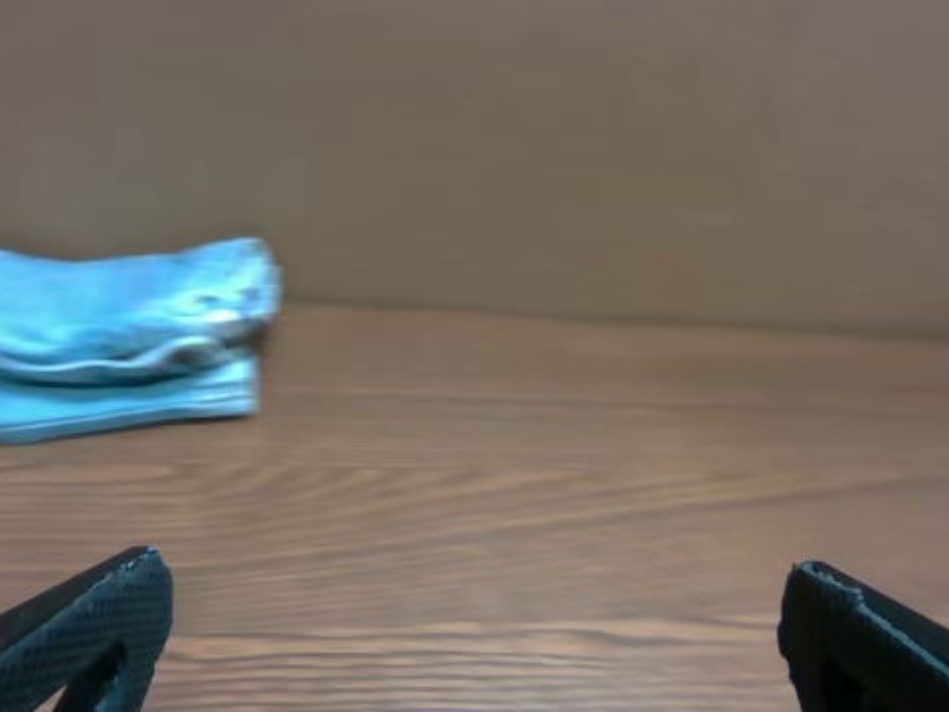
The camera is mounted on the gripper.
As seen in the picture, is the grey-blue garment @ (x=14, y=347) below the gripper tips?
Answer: No
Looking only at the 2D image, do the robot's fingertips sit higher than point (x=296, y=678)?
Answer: Yes
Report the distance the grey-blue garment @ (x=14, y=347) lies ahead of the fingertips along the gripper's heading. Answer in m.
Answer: 0.277 m
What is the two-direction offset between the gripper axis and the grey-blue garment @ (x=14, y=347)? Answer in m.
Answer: Left 0.283 m; down 0.091 m
